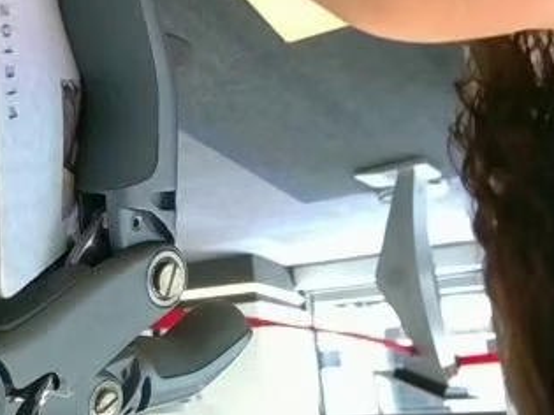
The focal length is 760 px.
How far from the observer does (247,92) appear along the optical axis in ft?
9.460

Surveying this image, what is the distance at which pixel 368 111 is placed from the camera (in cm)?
323.7

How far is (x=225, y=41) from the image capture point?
243.4cm

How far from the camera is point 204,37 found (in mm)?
2395

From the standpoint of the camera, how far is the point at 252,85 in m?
2.813

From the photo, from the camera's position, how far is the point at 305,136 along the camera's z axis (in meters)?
3.449

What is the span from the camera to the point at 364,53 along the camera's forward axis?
2661 millimetres

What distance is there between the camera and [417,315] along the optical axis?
12.249 ft

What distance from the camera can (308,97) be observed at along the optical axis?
3011mm
